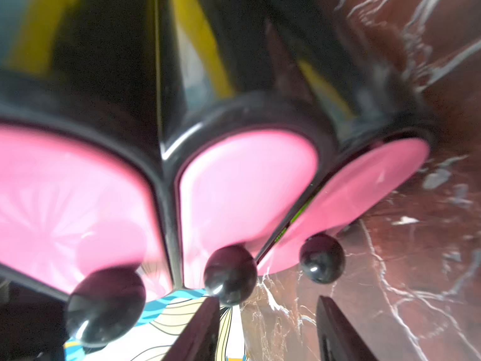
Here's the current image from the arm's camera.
Input: How far must I push the gripper forward so the fingertips line up with the black knob near (230, 270)?
A: 3 cm
B: 5 cm
C: 2 cm
Output: C
Input: which direction should the robot hand go, and how much, to face the black knob near (230, 270) straight on
A rough figure will do.
Output: 2 cm to the left, then 0 cm up
